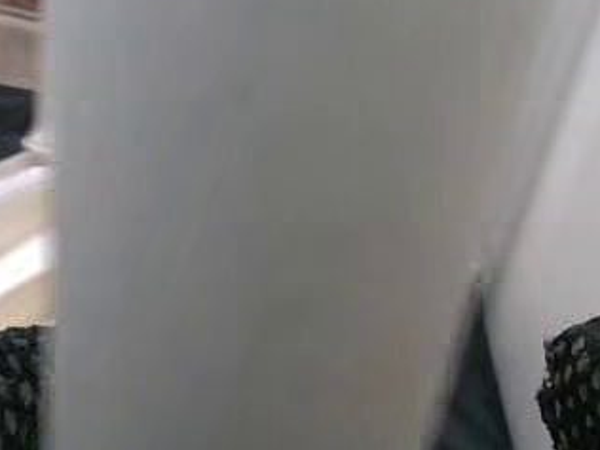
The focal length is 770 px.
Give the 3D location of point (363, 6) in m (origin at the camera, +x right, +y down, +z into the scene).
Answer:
(0.004, -0.013, 0.047)

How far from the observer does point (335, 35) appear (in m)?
0.047

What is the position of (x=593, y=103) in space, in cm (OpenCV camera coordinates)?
(17.7, -7.2, 49.0)

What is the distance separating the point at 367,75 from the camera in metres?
0.048

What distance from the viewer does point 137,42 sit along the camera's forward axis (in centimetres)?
4.9

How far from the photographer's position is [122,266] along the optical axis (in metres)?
0.054

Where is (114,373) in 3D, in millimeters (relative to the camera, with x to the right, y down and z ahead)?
(-14, 11, 56)

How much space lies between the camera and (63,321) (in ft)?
0.192

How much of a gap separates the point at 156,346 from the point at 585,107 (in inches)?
19.24

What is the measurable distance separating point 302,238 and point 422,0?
0.016 metres

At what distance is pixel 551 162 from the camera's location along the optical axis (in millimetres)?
526

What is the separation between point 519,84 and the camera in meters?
0.055

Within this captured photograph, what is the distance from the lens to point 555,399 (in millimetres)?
97

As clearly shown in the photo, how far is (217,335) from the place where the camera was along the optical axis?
5.4 centimetres

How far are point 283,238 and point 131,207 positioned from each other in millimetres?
11
